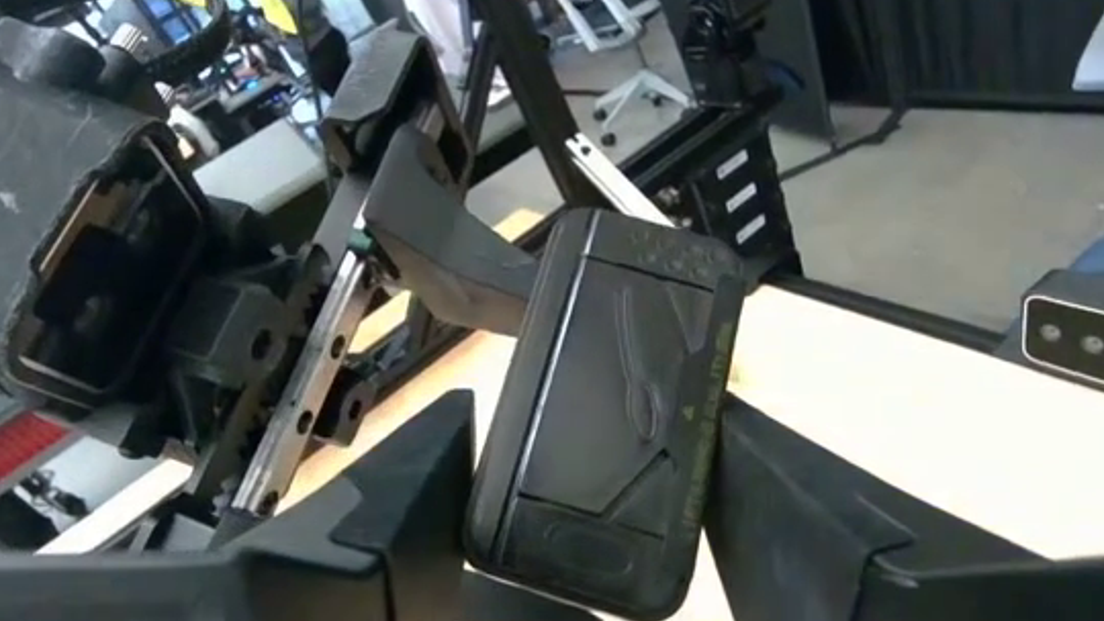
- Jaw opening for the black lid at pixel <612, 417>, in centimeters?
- 2.9 cm
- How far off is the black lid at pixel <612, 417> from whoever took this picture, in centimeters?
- 8.9 cm
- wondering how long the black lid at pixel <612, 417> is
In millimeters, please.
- 54 mm
